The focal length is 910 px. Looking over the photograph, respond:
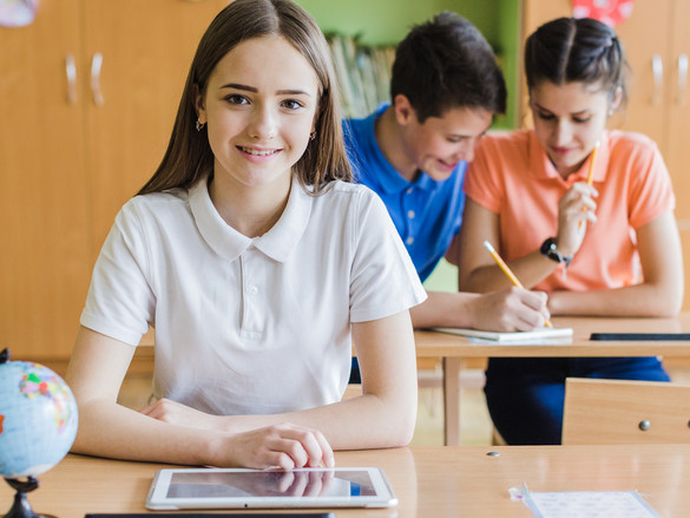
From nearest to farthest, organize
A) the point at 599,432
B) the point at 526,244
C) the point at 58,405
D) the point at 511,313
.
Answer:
the point at 58,405, the point at 599,432, the point at 511,313, the point at 526,244

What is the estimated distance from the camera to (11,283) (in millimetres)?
3883

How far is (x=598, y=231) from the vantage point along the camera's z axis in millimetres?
2220

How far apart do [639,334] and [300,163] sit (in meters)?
0.87

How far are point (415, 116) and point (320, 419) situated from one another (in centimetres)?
114

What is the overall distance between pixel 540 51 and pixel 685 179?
2016 millimetres

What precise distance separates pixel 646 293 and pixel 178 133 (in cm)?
121

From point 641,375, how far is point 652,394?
645 mm

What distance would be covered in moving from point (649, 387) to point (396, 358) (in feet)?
1.42

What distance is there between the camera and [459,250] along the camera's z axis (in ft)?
7.56

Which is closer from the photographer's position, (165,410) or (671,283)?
(165,410)

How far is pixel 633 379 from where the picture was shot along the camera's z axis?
80.6 inches

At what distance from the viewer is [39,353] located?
3.95 meters

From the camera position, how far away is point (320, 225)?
138 cm

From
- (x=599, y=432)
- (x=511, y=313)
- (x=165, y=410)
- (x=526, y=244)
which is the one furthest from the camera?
(x=526, y=244)

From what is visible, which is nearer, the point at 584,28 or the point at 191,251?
the point at 191,251

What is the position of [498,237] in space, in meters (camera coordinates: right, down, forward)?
(0.39, -0.05, 2.29)

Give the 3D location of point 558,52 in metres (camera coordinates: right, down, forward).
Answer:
(0.49, -0.47, 2.08)

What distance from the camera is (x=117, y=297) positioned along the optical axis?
1.29 meters

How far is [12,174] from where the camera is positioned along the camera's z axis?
3811 mm

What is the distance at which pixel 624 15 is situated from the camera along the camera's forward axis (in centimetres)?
371

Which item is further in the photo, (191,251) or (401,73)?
(401,73)

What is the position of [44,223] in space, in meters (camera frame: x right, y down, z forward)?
(-1.25, -0.15, 3.85)
